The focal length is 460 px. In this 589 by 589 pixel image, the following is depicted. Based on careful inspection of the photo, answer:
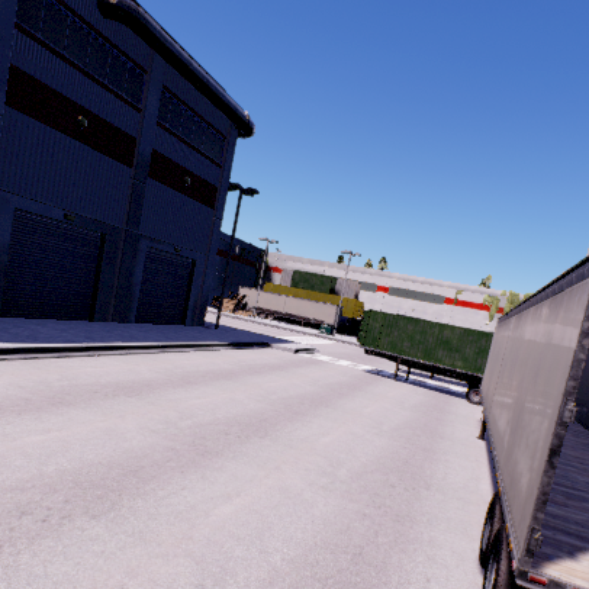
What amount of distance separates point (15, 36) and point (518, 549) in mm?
22253

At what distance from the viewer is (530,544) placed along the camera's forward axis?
3.59 meters

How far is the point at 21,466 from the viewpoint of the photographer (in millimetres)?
6656

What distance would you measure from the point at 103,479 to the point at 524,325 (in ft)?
23.9

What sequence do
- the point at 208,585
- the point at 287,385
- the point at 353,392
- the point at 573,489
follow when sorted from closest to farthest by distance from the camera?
the point at 208,585, the point at 573,489, the point at 287,385, the point at 353,392

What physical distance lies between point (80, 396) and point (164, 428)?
8.54 feet

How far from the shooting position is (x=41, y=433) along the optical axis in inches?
319

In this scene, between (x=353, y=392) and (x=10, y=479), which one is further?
(x=353, y=392)

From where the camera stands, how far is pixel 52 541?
494cm

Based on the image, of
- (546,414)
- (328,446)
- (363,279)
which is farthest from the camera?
(363,279)

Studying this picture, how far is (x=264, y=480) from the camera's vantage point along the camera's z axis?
778 centimetres

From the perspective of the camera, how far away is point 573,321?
13.4ft

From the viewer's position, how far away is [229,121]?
32.4 m

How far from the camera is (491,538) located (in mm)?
5651

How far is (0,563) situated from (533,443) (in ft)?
18.1

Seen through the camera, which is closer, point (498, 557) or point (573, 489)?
point (498, 557)

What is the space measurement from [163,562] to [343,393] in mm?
13619

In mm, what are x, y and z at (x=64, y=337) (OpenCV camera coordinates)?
(-8394, 1671, 17110)

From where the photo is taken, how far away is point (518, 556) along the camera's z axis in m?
3.75

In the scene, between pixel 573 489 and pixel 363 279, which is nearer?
pixel 573 489

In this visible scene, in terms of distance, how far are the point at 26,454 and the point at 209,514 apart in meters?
3.17

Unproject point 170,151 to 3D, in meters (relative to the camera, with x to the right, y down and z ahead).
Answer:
(-6.88, -7.74, 27.36)

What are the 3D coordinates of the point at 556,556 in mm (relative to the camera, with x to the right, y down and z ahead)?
(2415, 2416, 3940)
